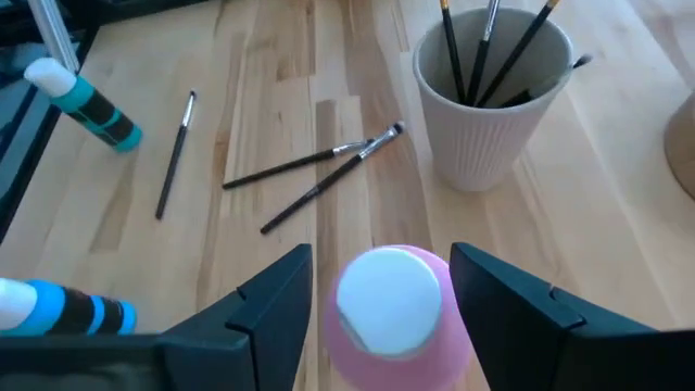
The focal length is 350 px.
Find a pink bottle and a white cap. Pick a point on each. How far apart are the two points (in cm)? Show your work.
Pink bottle: at (396, 336), depth ≈ 8.5 cm
White cap: at (389, 294), depth ≈ 8.9 cm
Gap in the image plane ≈ 0.9 cm
Depth gap = 8.9 - 8.5 = 0.4 cm
Total distance = √(gap in the image plane² + depth gap²) = √(0.9² + 0.4²) = 1.0 cm
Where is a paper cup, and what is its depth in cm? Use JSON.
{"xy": [479, 136], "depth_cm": 19.6}
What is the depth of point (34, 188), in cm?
36.3
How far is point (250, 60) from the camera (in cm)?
39.7
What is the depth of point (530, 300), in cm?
6.7
